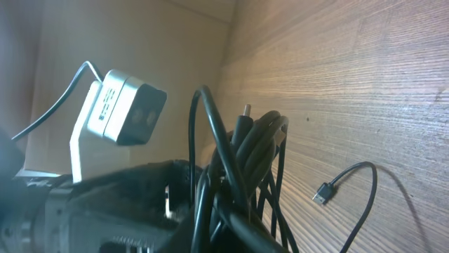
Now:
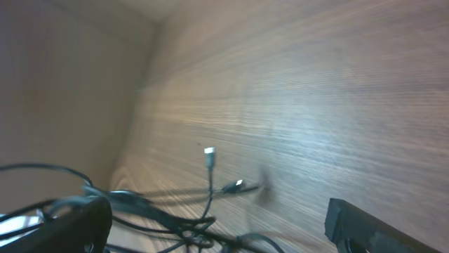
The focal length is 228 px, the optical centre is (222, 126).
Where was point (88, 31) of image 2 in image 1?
[173, 13]
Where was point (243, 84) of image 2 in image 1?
[375, 38]
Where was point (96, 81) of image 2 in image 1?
[182, 62]
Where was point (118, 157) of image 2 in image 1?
[206, 135]
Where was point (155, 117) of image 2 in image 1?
[244, 93]
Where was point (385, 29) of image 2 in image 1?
out of view
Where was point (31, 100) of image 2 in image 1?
hidden
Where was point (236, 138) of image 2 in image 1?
[368, 108]
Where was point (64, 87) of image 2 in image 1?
[156, 71]
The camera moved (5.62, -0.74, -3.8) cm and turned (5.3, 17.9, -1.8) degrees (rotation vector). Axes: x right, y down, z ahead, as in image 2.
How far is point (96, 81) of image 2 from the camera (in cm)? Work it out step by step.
In image 1: (182, 62)
Lens distortion: small
With the camera's turn undone = (182, 62) rotated by (-5.3, -17.9, 1.8) degrees = (105, 76)
Disparity in x = 105 - 96 = 9 px, too small to triangulate
Depth by eye ≈ 78.2 cm
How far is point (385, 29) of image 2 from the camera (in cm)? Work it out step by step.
In image 1: out of view, so can't triangulate
Depth by eye ≈ 19.6 cm
